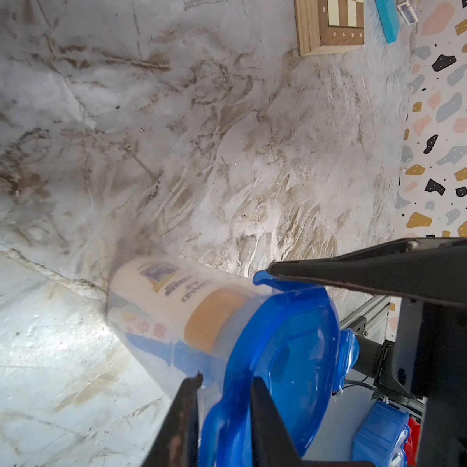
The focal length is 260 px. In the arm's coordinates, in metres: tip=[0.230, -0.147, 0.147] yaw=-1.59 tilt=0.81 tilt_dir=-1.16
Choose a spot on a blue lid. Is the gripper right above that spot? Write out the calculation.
Blue lid: pixel (286, 355)
Going straight down, the gripper lands at: (227, 391)
Offset right in the image ≈ 0.032 m
Offset up in the image ≈ 0.002 m
Image right, in the arm's axes = (cos(yaw), sin(yaw)) = (cos(-1.59), sin(-1.59)) = (-0.019, -1.000)
Image up, in the arm's axes = (-sin(yaw), cos(yaw)) = (1.000, -0.019)
Move = offset right * image right + offset up * image up = 0.032 * (-0.019, -1.000) + 0.002 * (1.000, -0.019) = (0.001, -0.032) m
New position = tip + move = (0.230, -0.147) + (0.001, -0.032) = (0.231, -0.179) m
Length of the move = sqrt(0.001^2 + (-0.032)^2) = 0.032 m
Lined up (within 0.02 m)? 0.032 >= 0.02, so no
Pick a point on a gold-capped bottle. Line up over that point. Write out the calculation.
Gold-capped bottle: pixel (180, 291)
Going straight down, the gripper lands at: (227, 391)
Offset right in the image ≈ 0.016 m, after correcting for the viewing angle (in raw pixels, the point is left of the landing spot)
Offset up in the image ≈ 0.018 m
Image right, in the arm's axes = (cos(yaw), sin(yaw)) = (cos(-1.59), sin(-1.59)) = (-0.019, -1.000)
Image up, in the arm's axes = (-sin(yaw), cos(yaw)) = (1.000, -0.019)
Move = offset right * image right + offset up * image up = 0.016 * (-0.019, -1.000) + 0.018 * (1.000, -0.019) = (0.018, -0.016) m
New position = tip + move = (0.230, -0.147) + (0.018, -0.016) = (0.248, -0.163) m
Length of the move = sqrt(0.018^2 + (-0.016)^2) = 0.024 m
Lined up before the move (within 0.02 m)? 0.024 >= 0.02, so no
